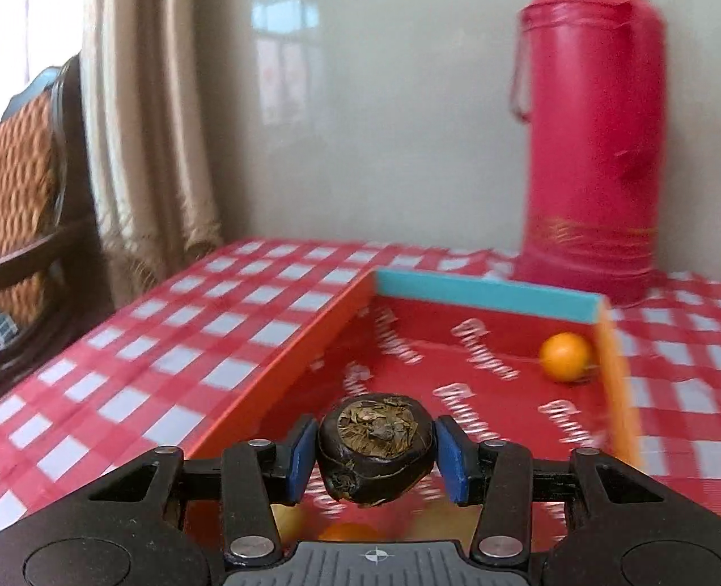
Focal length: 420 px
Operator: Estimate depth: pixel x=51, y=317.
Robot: 60.7 centimeters, roughly.
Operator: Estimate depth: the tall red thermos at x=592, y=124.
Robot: 30.0 centimeters, roughly.
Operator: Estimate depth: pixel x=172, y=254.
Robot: 60.7 centimeters, roughly.
